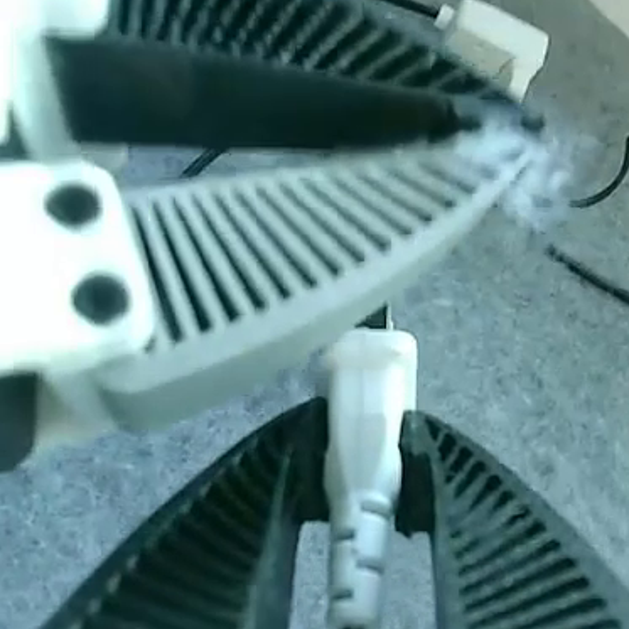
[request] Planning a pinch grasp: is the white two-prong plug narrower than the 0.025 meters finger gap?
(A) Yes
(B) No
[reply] A
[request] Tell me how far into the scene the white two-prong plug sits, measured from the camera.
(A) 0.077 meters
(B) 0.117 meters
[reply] B
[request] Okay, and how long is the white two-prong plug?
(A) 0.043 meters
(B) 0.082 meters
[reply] A
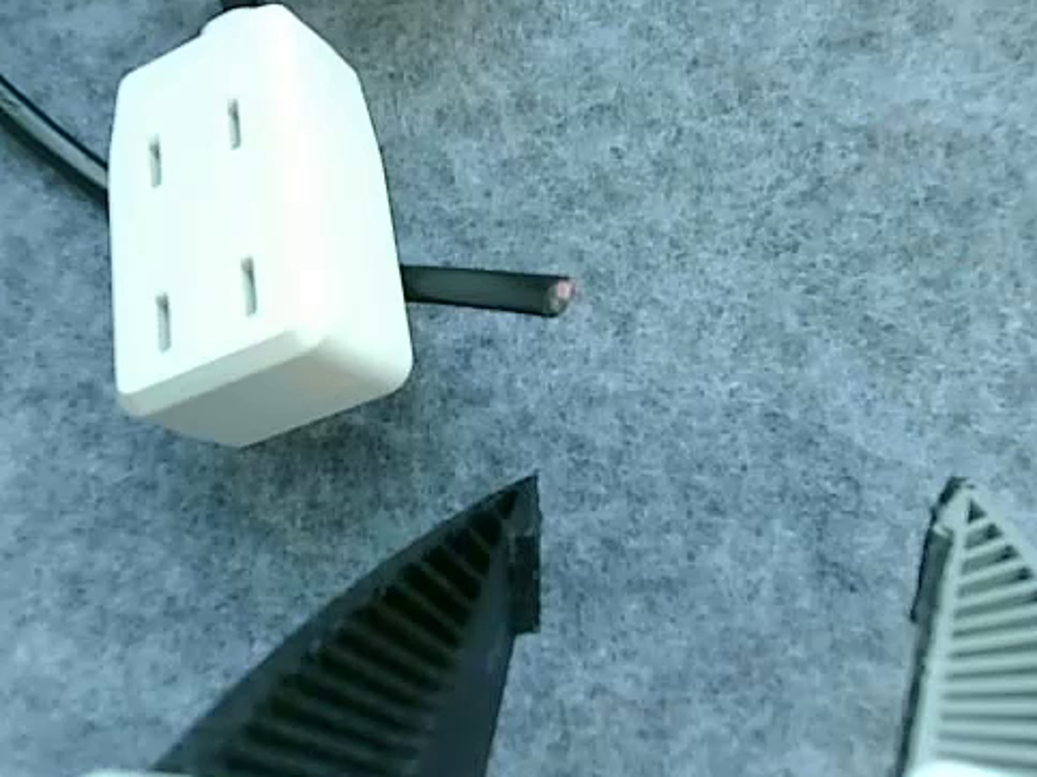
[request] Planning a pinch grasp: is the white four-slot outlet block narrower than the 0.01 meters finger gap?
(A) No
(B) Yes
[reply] A
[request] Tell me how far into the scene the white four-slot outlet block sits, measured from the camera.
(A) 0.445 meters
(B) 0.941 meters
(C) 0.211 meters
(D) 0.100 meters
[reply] D
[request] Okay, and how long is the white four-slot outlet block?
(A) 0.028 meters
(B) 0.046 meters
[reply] B
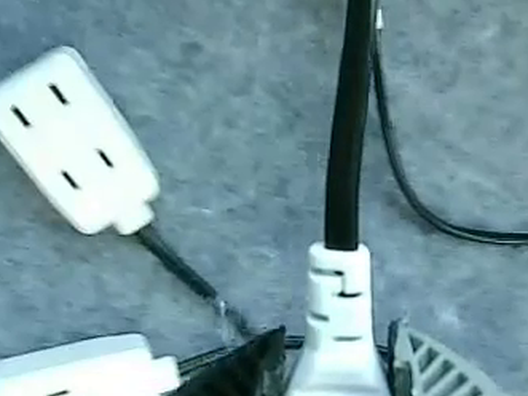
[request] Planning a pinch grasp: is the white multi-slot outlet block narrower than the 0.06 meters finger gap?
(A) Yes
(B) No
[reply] A
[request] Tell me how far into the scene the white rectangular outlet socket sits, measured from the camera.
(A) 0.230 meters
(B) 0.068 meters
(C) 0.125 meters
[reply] A
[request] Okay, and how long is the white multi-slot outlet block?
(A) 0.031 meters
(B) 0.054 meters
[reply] B
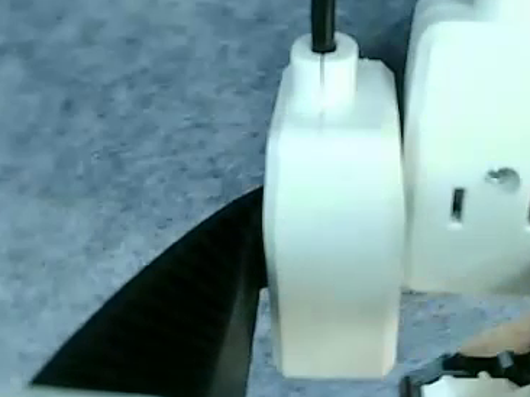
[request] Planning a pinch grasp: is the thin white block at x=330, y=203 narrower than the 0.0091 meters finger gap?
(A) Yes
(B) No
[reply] B
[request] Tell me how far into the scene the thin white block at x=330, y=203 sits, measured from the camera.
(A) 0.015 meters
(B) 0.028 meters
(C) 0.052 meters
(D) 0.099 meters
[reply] D
